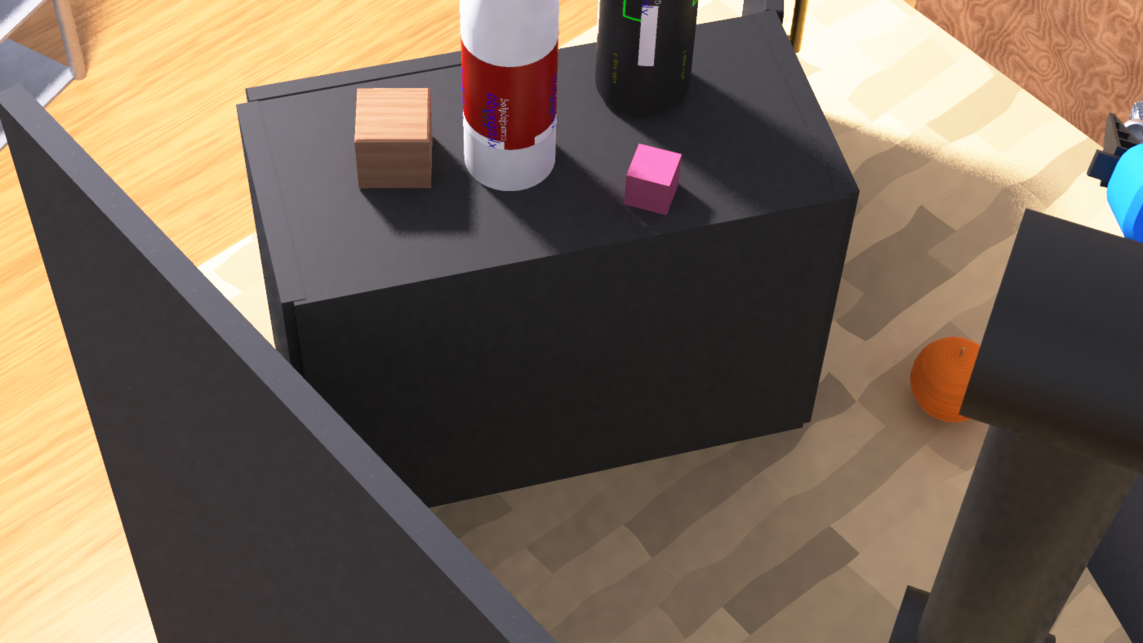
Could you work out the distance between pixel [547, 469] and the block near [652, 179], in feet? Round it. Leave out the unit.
1
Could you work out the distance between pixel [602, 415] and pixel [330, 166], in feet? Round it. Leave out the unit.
1
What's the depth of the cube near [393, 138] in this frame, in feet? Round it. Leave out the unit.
4
